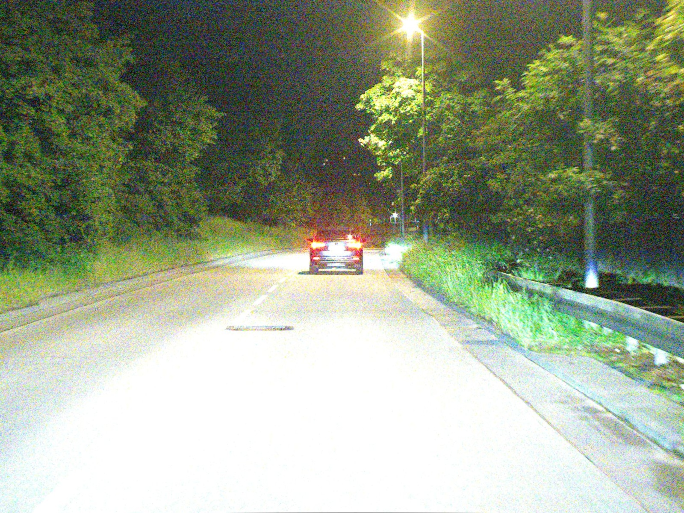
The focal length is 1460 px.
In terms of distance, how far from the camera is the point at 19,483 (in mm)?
8552

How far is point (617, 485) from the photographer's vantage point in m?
8.59

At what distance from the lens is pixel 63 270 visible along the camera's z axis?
29.0 meters

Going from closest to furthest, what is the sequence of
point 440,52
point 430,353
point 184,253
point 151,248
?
1. point 430,353
2. point 151,248
3. point 184,253
4. point 440,52

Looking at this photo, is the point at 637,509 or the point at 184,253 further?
the point at 184,253

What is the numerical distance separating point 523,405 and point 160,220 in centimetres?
4108

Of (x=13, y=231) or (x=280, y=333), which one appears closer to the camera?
(x=280, y=333)

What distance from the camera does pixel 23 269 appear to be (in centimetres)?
2696

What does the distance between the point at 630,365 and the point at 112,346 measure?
6.67 meters

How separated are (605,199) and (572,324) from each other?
64.6 inches

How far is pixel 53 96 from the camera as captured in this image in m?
33.3

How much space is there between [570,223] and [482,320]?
2.01 metres

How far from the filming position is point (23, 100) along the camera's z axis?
3022 centimetres

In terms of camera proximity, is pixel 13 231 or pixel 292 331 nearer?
pixel 292 331

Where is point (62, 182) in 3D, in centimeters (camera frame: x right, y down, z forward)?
(-562, -148, 2945)

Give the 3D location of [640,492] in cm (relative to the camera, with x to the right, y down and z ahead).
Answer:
(172, 135, 846)

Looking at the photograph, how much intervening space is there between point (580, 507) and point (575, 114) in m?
10.2

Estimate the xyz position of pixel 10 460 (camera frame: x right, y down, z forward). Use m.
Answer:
(-2.11, 1.28, 9.31)

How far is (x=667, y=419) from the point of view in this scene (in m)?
10.9

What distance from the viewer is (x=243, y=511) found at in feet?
25.4

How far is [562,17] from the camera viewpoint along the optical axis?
28316 mm

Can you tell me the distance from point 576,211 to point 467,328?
2.64 metres

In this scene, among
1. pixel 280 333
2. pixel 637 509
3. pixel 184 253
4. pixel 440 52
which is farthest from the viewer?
pixel 440 52
